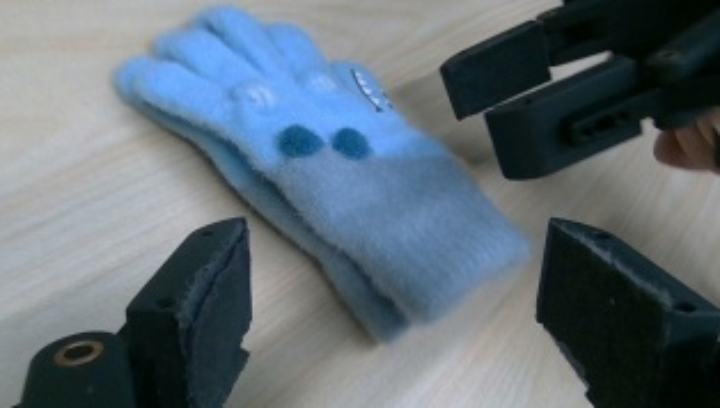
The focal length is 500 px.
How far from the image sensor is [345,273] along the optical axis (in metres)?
0.146

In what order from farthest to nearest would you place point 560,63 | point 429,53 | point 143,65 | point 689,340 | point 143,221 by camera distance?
point 429,53, point 560,63, point 143,65, point 143,221, point 689,340

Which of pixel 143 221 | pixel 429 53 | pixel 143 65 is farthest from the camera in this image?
pixel 429 53

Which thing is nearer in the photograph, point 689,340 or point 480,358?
point 689,340

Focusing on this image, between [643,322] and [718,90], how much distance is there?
9.1 centimetres

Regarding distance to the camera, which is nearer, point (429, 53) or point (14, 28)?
point (14, 28)

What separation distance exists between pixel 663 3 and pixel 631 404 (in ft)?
0.523

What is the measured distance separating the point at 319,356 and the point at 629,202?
213 mm

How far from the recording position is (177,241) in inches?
5.58

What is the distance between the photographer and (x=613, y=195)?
0.890 ft

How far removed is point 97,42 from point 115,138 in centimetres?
4.0

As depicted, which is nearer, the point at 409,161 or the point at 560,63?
the point at 409,161

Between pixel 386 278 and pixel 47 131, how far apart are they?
10.6 centimetres

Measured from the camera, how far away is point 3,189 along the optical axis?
12.7 centimetres

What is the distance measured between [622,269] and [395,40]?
7.90 inches

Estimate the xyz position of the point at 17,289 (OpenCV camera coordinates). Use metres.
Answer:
(-0.082, 0.021, 0.116)

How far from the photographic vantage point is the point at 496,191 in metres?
0.224

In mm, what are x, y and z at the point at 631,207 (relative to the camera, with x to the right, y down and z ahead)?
(149, 2, 274)

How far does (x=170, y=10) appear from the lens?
190 mm

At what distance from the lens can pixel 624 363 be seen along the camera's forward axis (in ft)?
0.247

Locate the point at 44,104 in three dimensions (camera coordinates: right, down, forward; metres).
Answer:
(-0.093, -0.029, 0.145)

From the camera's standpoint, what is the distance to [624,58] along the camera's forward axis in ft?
0.448

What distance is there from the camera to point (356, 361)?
0.482ft
